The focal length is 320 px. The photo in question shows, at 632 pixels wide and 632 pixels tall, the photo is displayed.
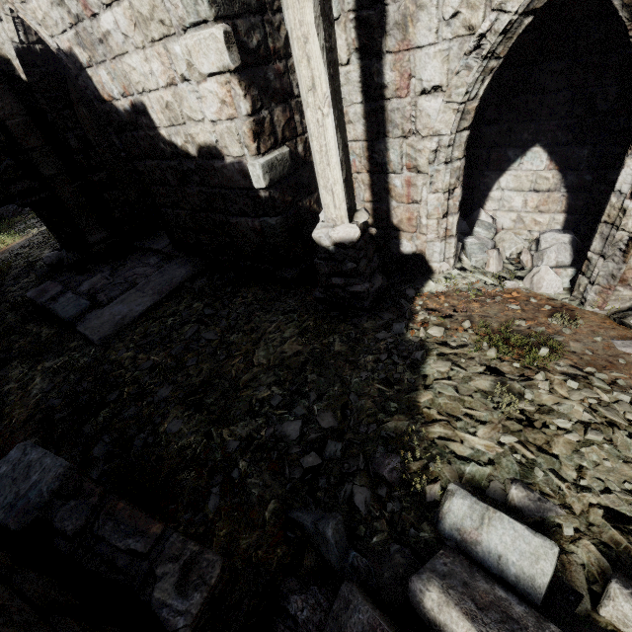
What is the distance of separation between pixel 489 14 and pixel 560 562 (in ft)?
13.5

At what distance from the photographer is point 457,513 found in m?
2.02

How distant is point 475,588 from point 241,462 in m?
1.85

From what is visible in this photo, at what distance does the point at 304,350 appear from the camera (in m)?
3.71

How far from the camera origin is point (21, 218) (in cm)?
1781

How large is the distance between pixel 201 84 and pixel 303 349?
326 cm

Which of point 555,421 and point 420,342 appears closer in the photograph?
point 555,421

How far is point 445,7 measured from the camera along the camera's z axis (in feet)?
9.62

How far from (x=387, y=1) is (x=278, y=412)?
4.19 meters

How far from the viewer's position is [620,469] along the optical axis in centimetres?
208

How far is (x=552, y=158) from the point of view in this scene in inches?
225

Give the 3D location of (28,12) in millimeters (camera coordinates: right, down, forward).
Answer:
(-4078, -4302, 4477)

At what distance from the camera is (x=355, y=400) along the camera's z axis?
2953 mm

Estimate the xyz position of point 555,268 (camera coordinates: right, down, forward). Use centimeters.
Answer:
(331, -66, 437)

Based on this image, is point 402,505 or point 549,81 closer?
point 402,505

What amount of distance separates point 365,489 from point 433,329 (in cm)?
189

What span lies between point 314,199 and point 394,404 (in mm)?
3463

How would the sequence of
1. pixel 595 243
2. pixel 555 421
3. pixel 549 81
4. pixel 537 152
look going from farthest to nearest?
pixel 537 152 > pixel 549 81 > pixel 595 243 > pixel 555 421

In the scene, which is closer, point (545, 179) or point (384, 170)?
point (384, 170)

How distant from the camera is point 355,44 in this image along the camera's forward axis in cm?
351

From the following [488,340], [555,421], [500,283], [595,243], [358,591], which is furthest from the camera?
[500,283]

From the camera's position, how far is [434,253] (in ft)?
15.0

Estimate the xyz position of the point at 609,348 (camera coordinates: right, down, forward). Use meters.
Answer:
(2.91, 0.32, 3.13)
